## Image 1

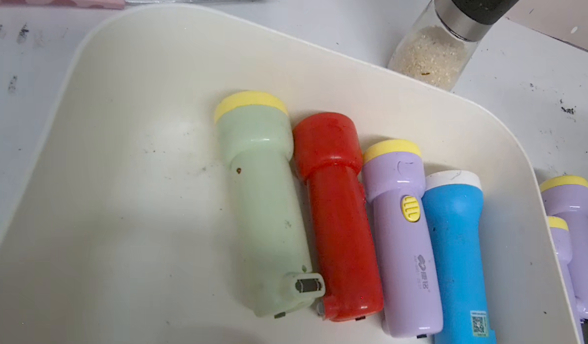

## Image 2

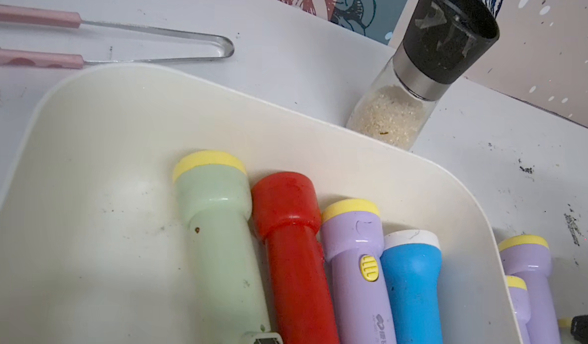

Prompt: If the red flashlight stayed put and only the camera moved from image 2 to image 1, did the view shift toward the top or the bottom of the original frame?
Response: the bottom

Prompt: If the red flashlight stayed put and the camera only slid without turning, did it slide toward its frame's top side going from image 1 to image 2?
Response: yes

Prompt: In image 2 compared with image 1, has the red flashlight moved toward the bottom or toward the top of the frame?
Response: toward the bottom

